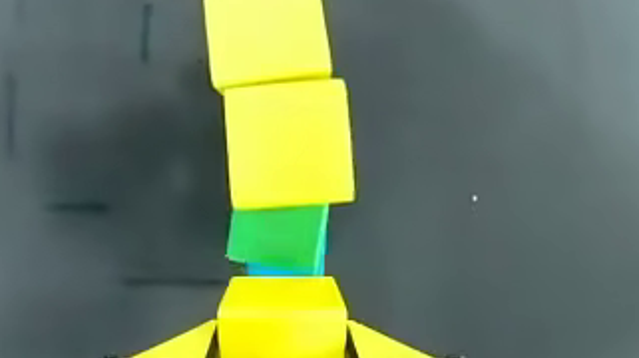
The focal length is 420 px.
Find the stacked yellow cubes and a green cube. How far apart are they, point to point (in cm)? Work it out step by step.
Stacked yellow cubes: pixel (291, 142), depth ~ 10.2 cm
Green cube: pixel (279, 239), depth ~ 13.1 cm
Gap in the image plane ~ 2.9 cm
Depth gap = 13.1 - 10.2 = 2.9 cm
Distance = sqrt(gap in the image plane**2 + depth gap**2) = sqrt(2.9**2 + 2.9**2) = 4.1 cm
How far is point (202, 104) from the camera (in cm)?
19.3
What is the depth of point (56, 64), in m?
0.197
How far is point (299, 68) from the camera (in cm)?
10.3
